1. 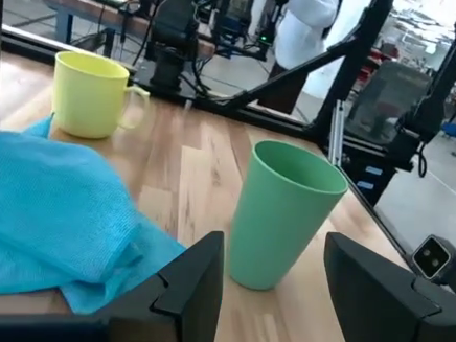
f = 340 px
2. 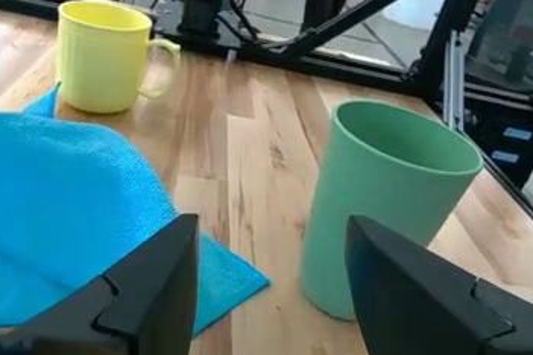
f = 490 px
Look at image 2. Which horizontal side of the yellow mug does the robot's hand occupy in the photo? right
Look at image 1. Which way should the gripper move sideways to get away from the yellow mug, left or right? right
